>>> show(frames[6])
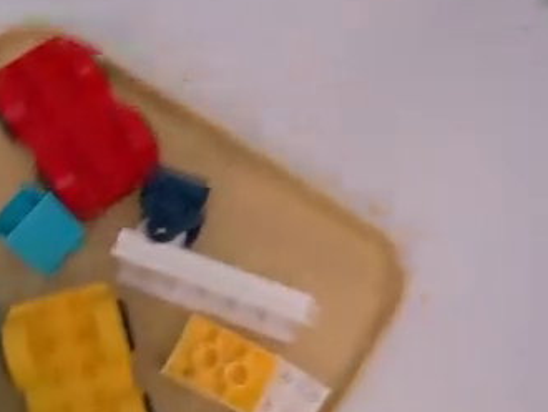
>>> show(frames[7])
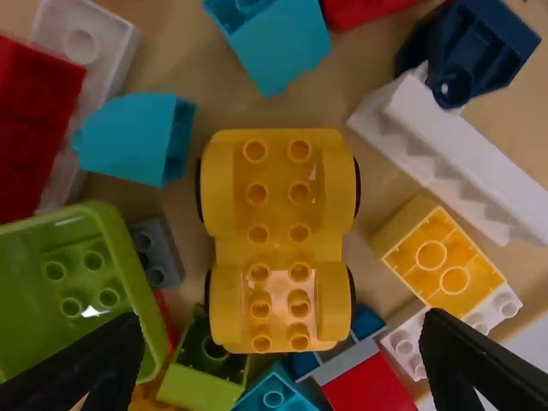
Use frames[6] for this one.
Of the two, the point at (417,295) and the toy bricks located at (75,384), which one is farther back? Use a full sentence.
Of the point at (417,295) and the toy bricks located at (75,384), the more remote from the camera is the point at (417,295).
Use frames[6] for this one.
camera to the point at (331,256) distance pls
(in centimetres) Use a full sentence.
From where the picture was taken, the point at (331,256) is about 35.5 centimetres away.
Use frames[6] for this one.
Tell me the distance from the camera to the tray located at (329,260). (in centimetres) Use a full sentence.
The depth of the tray located at (329,260) is 35.4 centimetres.
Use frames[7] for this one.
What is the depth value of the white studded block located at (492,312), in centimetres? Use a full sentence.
The white studded block located at (492,312) sits 16.0 centimetres from the camera.
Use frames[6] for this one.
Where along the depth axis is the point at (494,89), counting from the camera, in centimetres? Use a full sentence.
The point at (494,89) is at a depth of 41.1 centimetres.
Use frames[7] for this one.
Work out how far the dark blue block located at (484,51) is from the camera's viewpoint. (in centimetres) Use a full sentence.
The camera is separated from the dark blue block located at (484,51) by 11.4 centimetres.
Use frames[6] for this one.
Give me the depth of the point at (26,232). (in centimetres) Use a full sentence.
The point at (26,232) lies at roughly 31.3 centimetres from the camera.
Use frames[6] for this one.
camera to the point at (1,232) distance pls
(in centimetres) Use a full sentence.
The camera's distance to the point at (1,232) comes out to 31.5 centimetres.
